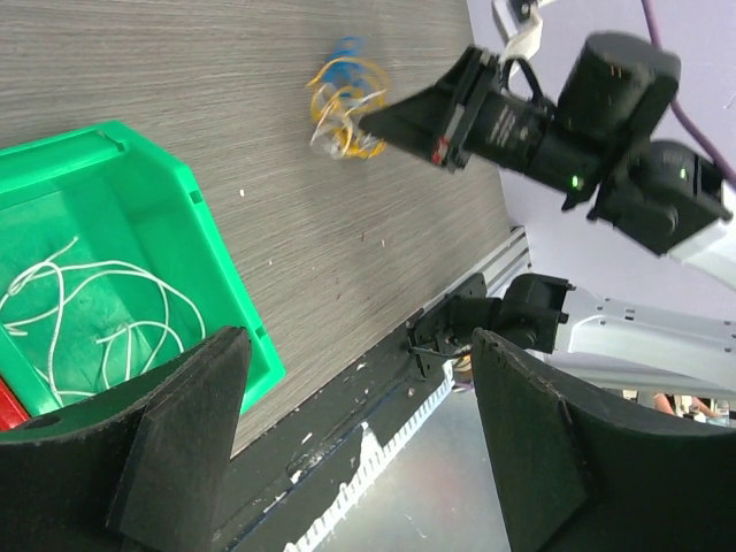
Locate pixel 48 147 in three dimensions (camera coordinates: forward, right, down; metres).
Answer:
(0.231, -0.166, -0.068)

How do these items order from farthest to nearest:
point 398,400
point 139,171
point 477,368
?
point 398,400 → point 139,171 → point 477,368

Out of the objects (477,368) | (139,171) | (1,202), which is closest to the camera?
(477,368)

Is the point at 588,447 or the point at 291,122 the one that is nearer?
the point at 588,447

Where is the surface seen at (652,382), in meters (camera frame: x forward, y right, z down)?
(0.755, 0.479, 0.175)

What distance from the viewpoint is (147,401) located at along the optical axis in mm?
82

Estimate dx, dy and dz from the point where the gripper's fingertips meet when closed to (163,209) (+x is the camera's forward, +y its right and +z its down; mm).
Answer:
(113, -116, -58)

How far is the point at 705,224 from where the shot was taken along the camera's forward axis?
1.086 feet

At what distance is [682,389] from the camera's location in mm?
683

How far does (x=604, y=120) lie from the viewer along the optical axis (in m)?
0.316

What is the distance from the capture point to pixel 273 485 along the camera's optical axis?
14.75 inches

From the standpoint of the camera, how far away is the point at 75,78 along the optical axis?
27.3 centimetres

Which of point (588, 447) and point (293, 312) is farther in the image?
point (293, 312)

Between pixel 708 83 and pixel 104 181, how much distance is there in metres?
0.726

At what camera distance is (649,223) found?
1.111ft

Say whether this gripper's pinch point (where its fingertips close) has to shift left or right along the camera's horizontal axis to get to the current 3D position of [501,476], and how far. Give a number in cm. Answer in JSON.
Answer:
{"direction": "right", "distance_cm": 3.7}

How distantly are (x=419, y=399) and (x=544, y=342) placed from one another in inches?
6.27

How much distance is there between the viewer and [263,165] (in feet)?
1.248

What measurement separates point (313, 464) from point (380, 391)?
110 millimetres

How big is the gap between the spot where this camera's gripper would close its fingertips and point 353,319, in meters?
0.313

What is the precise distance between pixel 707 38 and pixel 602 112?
17.16 inches

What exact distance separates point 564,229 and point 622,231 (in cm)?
46.0

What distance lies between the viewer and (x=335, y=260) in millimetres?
443

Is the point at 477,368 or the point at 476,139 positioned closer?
the point at 477,368

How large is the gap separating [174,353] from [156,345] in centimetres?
1.3

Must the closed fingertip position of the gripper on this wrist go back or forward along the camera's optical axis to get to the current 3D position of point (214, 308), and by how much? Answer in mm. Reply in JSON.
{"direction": "forward", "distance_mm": 133}

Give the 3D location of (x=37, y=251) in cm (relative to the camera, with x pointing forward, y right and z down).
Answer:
(25.2, -18.8, -1.5)
